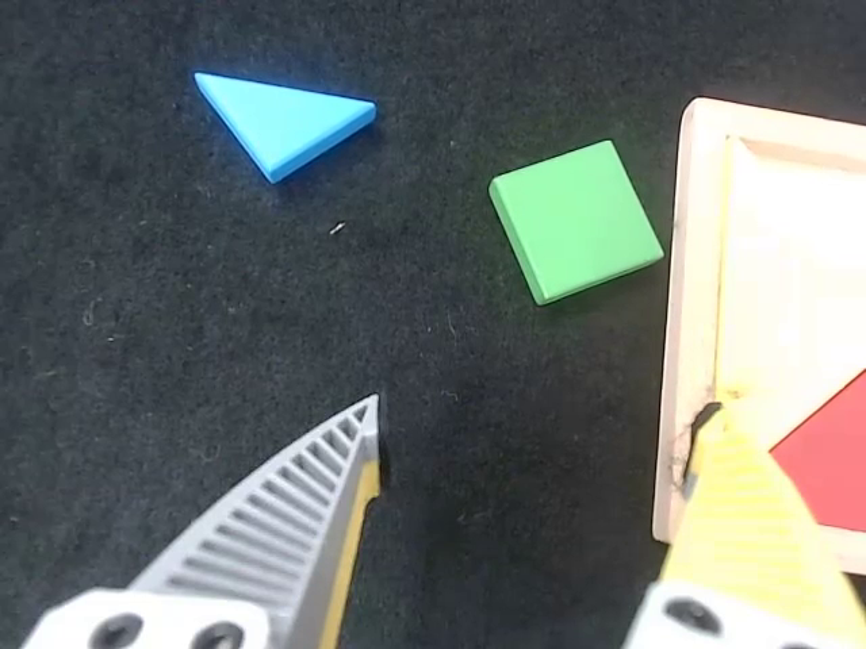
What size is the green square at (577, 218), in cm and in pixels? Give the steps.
Physical size ≈ 3.6 cm
Endpoints: (512, 247), (636, 193)
Size in the image = √((636 - 512)² + (247 - 193)²) = 135 px
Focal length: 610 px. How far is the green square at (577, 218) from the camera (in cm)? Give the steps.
Distance from the camera = focal length × physical size / size in the image = 610 × 3.6 / 135 = 16.3 cm
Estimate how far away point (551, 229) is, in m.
0.16
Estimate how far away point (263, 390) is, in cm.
15.2
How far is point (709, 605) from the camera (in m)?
0.07
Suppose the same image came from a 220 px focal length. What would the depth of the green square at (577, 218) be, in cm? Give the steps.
Distance from the camera = focal length × physical size / size in the image = 220 × 3.6 / 135 = 5.9 cm
